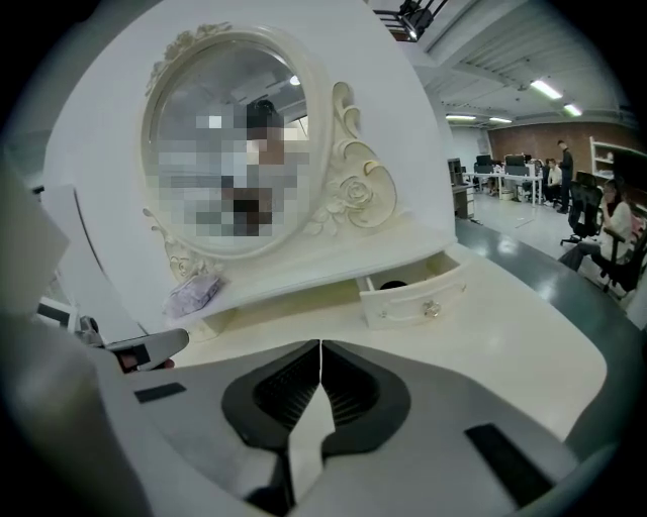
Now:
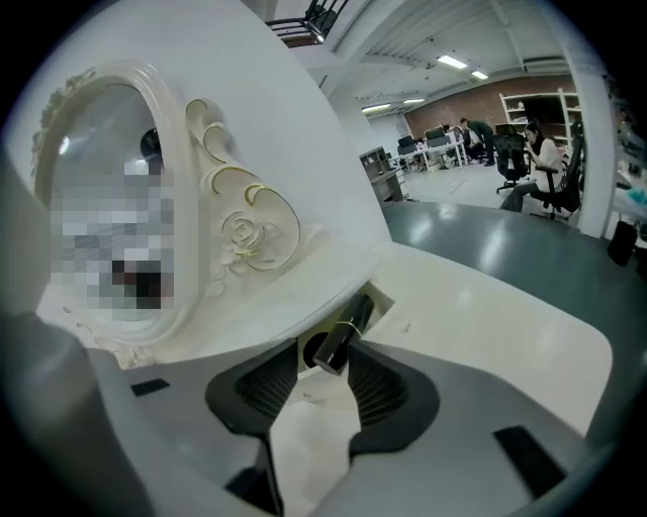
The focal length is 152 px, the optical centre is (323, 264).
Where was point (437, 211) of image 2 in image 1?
[497, 241]
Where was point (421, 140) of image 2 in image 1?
[499, 163]
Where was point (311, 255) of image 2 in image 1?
[395, 228]
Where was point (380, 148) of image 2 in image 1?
[457, 160]
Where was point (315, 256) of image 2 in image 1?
[398, 229]
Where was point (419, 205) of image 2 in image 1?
[481, 229]
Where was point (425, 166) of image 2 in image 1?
[497, 191]
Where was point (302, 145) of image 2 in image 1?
[409, 143]
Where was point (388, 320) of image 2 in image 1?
[455, 271]
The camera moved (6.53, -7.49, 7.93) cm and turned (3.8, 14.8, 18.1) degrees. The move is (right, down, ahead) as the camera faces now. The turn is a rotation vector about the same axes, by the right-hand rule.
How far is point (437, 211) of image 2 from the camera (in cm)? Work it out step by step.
In image 1: (497, 241)
Lens distortion: too large to triangulate
Depth: about 196.0 cm
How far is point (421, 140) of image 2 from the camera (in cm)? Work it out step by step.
In image 1: (499, 163)
Lens distortion: too large to triangulate
Depth: about 366.7 cm
